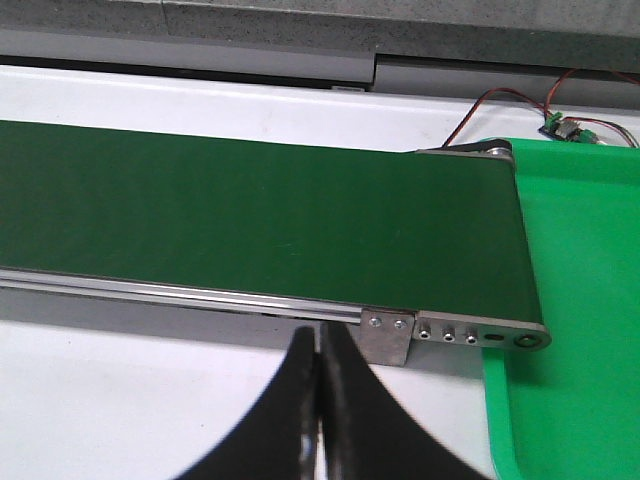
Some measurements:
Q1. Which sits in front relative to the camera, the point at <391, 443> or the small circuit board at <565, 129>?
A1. the point at <391, 443>

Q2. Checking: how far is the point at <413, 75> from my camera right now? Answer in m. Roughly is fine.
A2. 0.55 m

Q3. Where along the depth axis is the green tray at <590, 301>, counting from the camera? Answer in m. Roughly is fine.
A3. 0.38 m

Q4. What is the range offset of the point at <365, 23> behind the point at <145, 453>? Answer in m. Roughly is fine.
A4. 0.18 m

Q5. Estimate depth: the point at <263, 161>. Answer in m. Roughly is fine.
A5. 0.39 m

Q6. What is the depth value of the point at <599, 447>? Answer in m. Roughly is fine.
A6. 0.31 m

